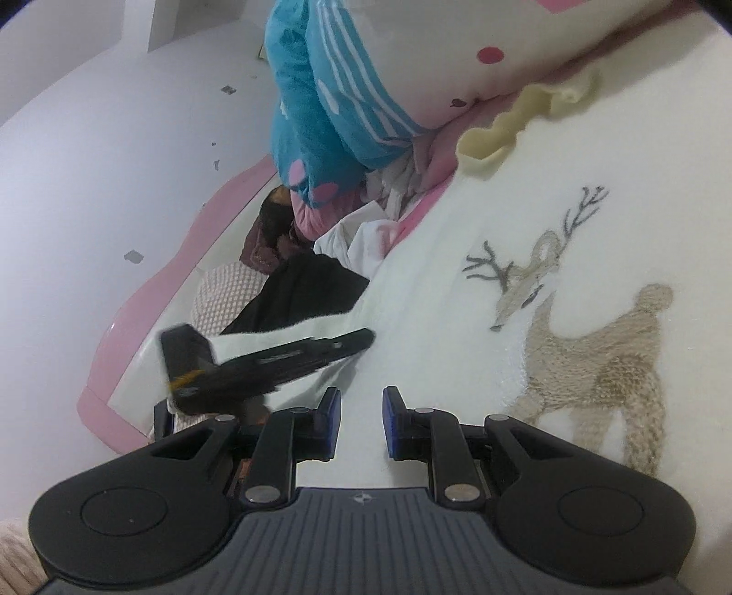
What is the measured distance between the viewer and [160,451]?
0.069m

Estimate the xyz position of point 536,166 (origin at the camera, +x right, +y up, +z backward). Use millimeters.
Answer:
(117, 102, -196)

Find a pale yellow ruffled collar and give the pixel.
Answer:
[512,123]

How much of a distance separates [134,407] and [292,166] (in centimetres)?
98.8

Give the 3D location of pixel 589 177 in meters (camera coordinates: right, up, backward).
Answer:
(0.120, 0.074, -0.143)

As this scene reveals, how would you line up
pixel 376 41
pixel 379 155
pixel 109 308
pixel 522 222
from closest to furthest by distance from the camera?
pixel 522 222, pixel 376 41, pixel 379 155, pixel 109 308

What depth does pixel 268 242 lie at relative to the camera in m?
1.094

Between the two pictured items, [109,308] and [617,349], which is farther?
[109,308]

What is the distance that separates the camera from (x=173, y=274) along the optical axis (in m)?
1.227

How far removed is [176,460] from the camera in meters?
0.063

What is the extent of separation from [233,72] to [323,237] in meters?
2.007

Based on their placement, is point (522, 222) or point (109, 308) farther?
point (109, 308)

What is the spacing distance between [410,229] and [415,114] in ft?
0.527

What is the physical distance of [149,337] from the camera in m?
1.106

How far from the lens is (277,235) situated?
1065 mm

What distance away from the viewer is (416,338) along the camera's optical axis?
0.756 feet

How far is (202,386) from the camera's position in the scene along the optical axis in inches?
10.17

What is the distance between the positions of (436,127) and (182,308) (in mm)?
1169
